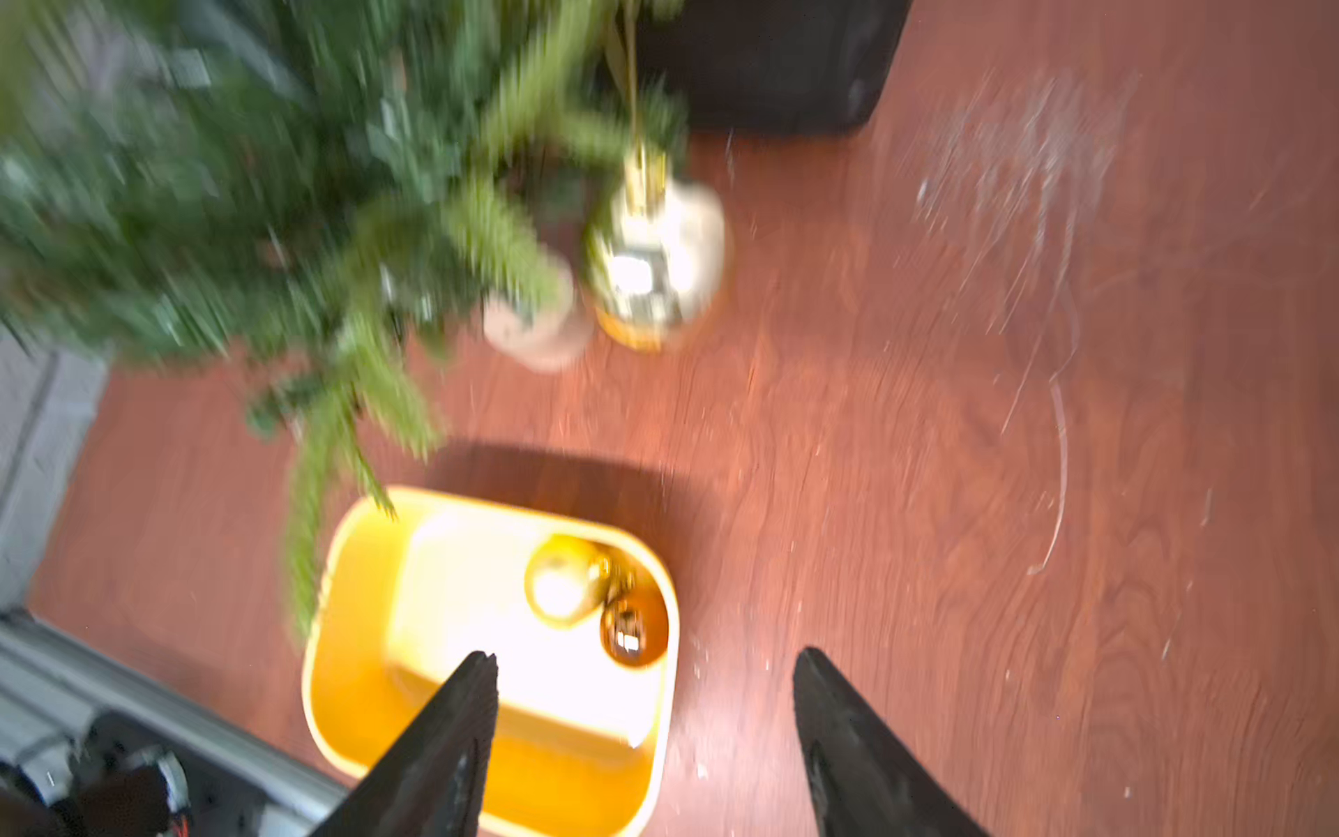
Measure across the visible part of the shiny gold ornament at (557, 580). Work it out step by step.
Physical size ≈ 5.6 cm
Opposite edges: (525, 572), (608, 593)
Size in the image = √((608 − 525)² + (593 − 572)²) = 86 px
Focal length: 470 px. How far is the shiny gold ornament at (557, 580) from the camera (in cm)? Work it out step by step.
Depth = focal length × physical size / size in the image = 470 × 5.6 / 86 = 30.6 cm
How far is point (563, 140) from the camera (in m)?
0.146
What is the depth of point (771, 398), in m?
0.335
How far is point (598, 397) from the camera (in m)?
0.365
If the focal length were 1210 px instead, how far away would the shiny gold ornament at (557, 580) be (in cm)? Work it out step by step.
Depth = focal length × physical size / size in the image = 1210 × 5.6 / 86 = 78.8 cm
